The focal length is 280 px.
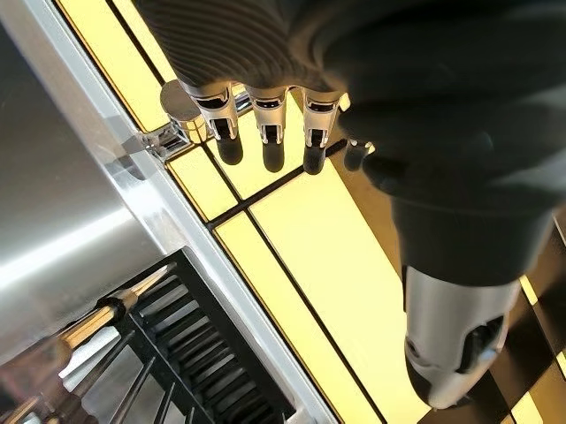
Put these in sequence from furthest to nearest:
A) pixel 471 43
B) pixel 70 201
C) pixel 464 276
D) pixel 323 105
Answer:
1. pixel 70 201
2. pixel 323 105
3. pixel 464 276
4. pixel 471 43

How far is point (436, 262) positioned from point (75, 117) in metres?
0.382

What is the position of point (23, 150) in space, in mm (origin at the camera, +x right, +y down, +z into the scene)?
(-274, -80, 285)

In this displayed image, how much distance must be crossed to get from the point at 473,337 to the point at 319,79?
7.9 cm

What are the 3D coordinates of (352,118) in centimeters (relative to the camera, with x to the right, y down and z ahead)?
(1.4, -2.4, 6.1)

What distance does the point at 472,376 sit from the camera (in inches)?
3.05

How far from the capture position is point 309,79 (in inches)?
3.03

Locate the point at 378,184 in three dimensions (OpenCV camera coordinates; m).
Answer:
(0.021, -0.010, 0.065)

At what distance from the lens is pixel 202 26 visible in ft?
0.216

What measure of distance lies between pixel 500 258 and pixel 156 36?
0.101 m

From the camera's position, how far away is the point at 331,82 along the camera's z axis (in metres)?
0.064

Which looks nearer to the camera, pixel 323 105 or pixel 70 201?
pixel 323 105

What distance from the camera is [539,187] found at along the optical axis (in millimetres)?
49

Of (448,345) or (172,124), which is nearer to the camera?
(448,345)

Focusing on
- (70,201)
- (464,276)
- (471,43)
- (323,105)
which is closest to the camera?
(471,43)

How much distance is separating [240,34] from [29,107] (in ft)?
1.162

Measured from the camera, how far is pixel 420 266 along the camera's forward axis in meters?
0.068

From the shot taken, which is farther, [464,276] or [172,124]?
[172,124]

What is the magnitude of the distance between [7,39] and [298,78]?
15.73 inches

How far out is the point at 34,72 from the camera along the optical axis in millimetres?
294

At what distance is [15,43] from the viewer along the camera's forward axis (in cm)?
28.8

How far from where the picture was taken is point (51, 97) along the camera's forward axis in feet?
0.979

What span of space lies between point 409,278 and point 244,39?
0.072m
